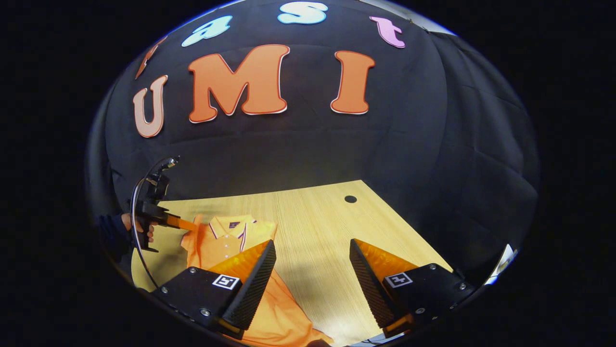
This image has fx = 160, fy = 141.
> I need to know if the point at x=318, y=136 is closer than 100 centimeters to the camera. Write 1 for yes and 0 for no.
1
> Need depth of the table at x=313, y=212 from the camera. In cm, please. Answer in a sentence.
The table at x=313, y=212 appears at a camera distance of 54.7 centimeters.
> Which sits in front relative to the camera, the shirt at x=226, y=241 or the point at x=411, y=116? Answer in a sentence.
Between the point at x=411, y=116 and the shirt at x=226, y=241, the nearer to the camera turns out to be the shirt at x=226, y=241.
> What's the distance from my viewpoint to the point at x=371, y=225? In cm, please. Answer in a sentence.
The z-distance from the camera to the point at x=371, y=225 is 47.7 centimeters.
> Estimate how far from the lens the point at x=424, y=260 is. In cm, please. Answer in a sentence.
From the viewpoint of this photo, the point at x=424, y=260 is 30.7 centimeters away.
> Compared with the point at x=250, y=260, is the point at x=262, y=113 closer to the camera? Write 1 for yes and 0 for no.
0
